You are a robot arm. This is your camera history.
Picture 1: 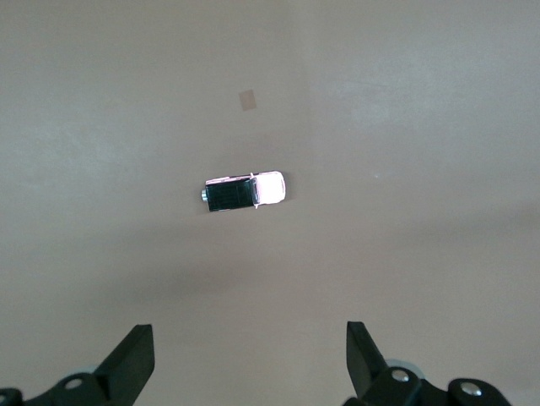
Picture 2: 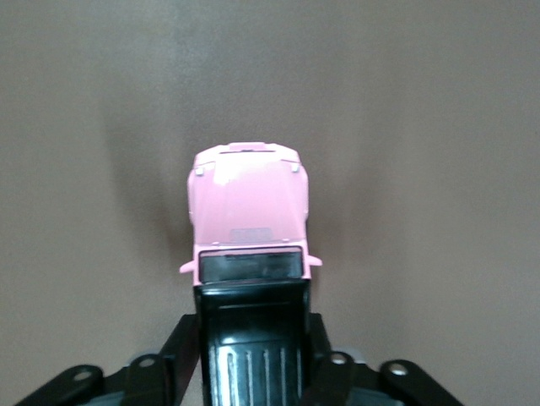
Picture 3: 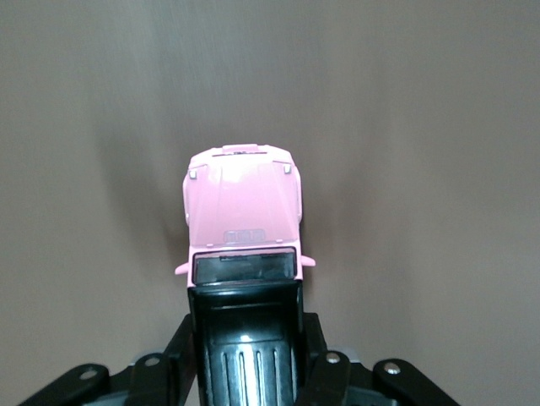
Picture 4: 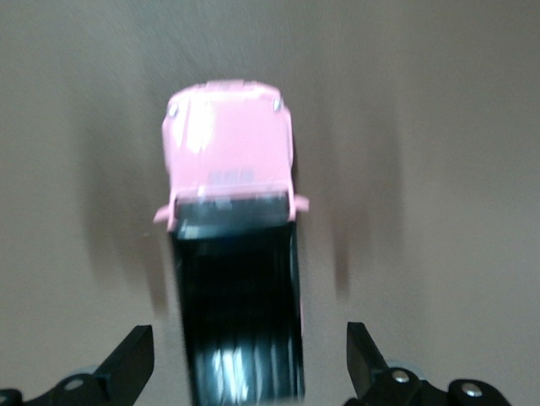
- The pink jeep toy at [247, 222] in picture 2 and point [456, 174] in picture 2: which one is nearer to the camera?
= pink jeep toy at [247, 222] in picture 2
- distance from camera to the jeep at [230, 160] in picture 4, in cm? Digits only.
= 13.3
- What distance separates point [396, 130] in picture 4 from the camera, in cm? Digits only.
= 15.7
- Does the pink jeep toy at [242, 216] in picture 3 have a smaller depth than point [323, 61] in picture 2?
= Yes
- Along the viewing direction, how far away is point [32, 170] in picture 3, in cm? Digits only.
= 15.1
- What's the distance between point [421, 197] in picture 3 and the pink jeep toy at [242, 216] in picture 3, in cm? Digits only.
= 10.0
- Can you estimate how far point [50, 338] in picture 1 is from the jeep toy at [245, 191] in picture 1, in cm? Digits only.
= 45.9
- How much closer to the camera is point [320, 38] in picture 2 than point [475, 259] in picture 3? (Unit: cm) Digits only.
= 2.8
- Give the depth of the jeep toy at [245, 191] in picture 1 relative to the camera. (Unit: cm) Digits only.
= 51.8
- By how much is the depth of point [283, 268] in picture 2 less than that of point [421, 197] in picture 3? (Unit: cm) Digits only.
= 4.5
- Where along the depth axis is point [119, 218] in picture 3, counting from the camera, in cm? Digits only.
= 15.8
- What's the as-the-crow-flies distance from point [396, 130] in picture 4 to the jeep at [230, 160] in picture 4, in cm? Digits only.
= 8.2
